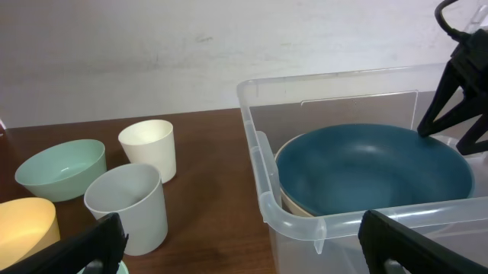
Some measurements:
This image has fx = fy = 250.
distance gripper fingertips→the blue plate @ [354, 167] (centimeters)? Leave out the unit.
30.1
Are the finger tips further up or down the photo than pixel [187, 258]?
up
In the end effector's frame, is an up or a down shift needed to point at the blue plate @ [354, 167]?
down
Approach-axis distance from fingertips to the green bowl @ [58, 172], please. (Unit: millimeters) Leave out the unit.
272
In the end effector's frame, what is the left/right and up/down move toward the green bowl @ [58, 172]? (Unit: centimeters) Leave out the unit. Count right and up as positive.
(-31.4, -16.1)
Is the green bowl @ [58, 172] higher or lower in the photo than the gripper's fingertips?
higher
